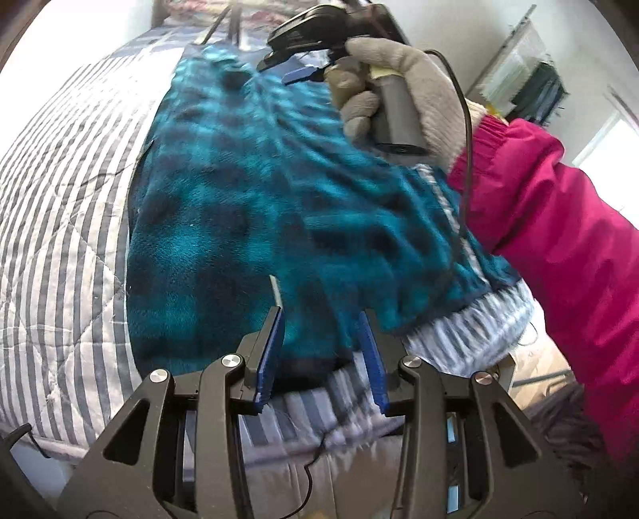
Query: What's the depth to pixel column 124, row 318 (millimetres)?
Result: 130
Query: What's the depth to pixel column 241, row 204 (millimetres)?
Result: 189
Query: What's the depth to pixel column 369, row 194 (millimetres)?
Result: 256
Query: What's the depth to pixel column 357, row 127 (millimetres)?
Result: 156
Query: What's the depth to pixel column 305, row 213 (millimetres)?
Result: 211
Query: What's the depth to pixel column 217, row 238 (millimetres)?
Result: 167
